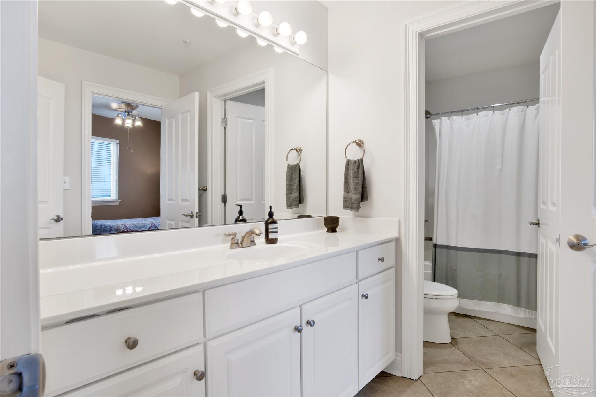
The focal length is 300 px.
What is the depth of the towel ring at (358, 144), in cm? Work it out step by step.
Edge pixels: (344, 150), (365, 150)
Real size ≈ 14.2 cm
Size in the image = 365 - 344 = 21 px
Distance = focal length · real size / size in the image = 300 · 14.2 / 21 = 202.9 cm
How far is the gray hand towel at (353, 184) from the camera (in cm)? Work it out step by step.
Edge pixels: (355, 159), (355, 211)
Real size ≈ 35.6 cm
Size in the image = 211 - 159 = 52 px
Distance = focal length · real size / size in the image = 300 · 35.6 / 52 = 205.4 cm
